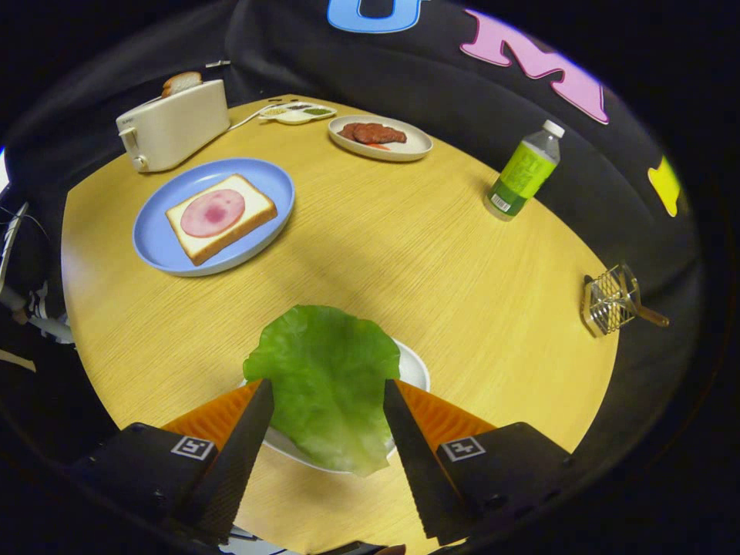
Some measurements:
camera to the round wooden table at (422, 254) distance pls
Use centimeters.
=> 28.7
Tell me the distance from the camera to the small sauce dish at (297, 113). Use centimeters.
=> 45.3
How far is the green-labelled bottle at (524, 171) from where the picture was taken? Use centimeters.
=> 27.7
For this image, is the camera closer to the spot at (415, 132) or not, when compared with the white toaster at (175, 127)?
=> Nope.
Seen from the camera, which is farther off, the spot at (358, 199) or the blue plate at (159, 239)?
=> spot at (358, 199)
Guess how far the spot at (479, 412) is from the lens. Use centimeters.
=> 19.6
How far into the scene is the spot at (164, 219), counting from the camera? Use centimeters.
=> 23.4
